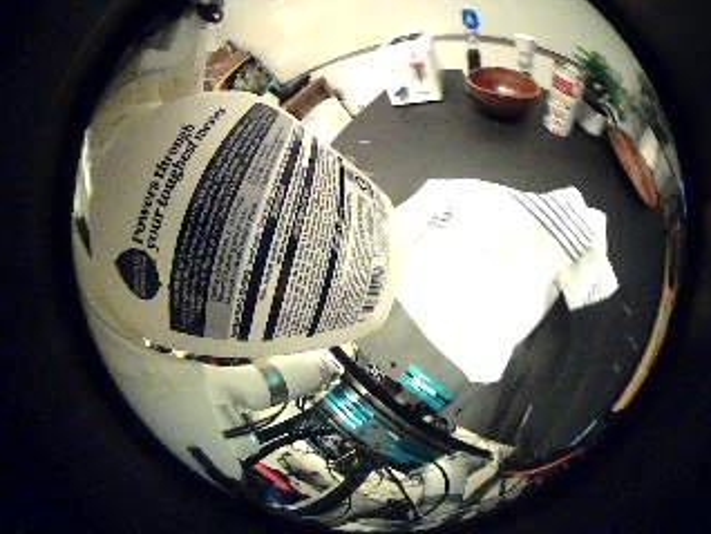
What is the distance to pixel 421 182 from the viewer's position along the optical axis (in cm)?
28.6

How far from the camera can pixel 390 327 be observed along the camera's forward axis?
10.88 inches

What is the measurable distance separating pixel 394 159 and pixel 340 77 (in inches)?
40.26

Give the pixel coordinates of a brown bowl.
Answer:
(504, 88)

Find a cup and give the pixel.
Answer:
(566, 94)

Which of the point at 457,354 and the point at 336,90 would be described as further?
the point at 336,90

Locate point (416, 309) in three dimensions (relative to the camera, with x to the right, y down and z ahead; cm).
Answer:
(9.0, 6.7, 24.4)

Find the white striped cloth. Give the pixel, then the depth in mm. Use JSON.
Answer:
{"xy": [490, 267], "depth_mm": 198}

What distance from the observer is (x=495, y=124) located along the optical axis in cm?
20.4

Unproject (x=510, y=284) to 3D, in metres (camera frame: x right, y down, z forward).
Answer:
(0.214, 0.039, 0.180)

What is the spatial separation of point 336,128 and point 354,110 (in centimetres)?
39.5

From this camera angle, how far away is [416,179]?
291 millimetres

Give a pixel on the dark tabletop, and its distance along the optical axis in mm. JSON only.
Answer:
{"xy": [446, 144], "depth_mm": 266}

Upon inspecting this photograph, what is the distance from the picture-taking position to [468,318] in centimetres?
20.5

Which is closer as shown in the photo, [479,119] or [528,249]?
[528,249]

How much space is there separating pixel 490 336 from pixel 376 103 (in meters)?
0.717

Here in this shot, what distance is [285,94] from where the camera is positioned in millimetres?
758

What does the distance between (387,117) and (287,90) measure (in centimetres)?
106.2

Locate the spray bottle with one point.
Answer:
(240,220)

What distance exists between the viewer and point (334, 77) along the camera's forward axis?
0.652 m

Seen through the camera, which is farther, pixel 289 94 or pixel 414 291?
pixel 289 94

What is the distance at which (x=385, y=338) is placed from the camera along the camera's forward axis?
27.7 cm
